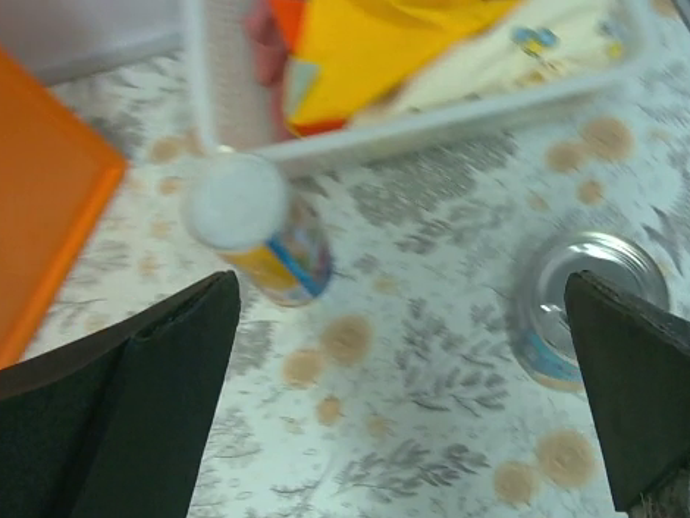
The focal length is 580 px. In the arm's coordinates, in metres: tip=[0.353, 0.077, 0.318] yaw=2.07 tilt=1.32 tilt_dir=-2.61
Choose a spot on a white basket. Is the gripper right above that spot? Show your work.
White basket: at (229, 101)
Where the gripper would land: (452, 414)
Gap right in the picture ≈ -0.166 m
Gap up in the picture ≈ 0.226 m
Picture right, in the arm's axes = (cos(yaw), sin(yaw)) = (cos(2.07), sin(2.07)) = (-0.479, 0.878)
Picture up, in the arm's axes = (-sin(yaw), cos(yaw)) = (-0.878, -0.479)
Move = gap right × picture right + gap up × picture up = -0.166 × (-0.479, 0.878) + 0.226 × (-0.878, -0.479) = (-0.119, -0.254) m
Goal = tip + move = (0.353, 0.077) + (-0.119, -0.254) = (0.234, -0.177) m
Distance to move = √((-0.119)² + (-0.254)²) = 0.280 m
Lined up (within 0.02 m)? 0.280 ≥ 0.02, so no
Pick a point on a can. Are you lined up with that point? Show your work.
Can: at (245, 212)
Where the gripper would land: (452, 414)
Gap right in the picture ≈ -0.113 m
Gap up in the picture ≈ 0.099 m
Picture right, in the arm's axes = (cos(yaw), sin(yaw)) = (cos(2.07), sin(2.07)) = (-0.479, 0.878)
Picture up, in the arm's axes = (-sin(yaw), cos(yaw)) = (-0.878, -0.479)
Move = gap right × picture right + gap up × picture up = -0.113 × (-0.479, 0.878) + 0.099 × (-0.878, -0.479) = (-0.033, -0.147) m
Goal = tip + move = (0.353, 0.077) + (-0.033, -0.147) = (0.320, -0.070) m
Distance to move = √((-0.033)² + (-0.147)²) = 0.151 m
Lined up (within 0.02 m)? 0.151 ≥ 0.02, so no
